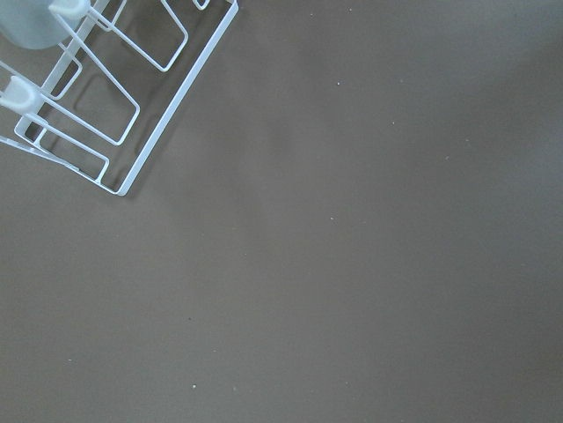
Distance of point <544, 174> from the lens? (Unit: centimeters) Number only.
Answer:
37.3
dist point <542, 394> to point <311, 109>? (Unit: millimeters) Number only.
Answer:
328
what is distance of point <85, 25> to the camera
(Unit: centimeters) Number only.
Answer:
41.1
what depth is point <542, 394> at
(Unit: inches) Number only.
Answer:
14.0
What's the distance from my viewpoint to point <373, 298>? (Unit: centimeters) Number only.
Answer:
37.4
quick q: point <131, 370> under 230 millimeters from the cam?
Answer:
No.
